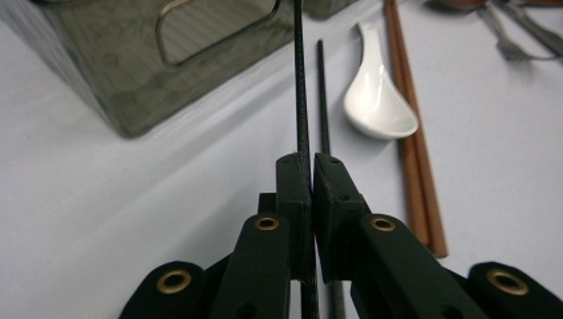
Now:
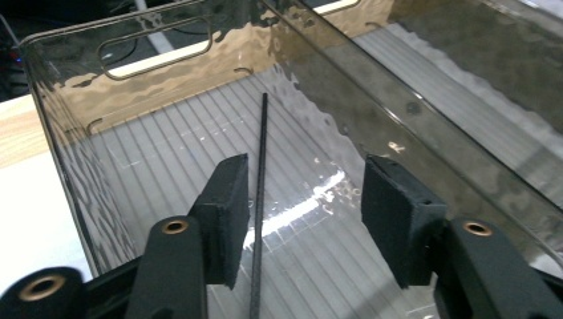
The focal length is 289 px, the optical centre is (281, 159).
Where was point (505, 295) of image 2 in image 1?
on the gripper
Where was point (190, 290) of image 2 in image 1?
on the gripper
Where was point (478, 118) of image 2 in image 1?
out of view
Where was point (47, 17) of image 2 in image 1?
out of view
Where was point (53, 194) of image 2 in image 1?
out of view
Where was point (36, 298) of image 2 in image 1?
on the gripper
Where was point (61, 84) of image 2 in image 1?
out of view
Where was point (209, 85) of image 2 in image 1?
out of view
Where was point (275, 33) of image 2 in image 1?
out of view
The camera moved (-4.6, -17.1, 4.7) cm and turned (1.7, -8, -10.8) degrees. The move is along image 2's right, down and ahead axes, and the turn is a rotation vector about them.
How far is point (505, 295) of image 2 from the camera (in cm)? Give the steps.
Same point in image 1: it moves with the camera, so can't triangulate
Depth ≈ 5.0 cm
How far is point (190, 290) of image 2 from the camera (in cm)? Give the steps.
Same point in image 1: it moves with the camera, so can't triangulate
Depth ≈ 5.2 cm
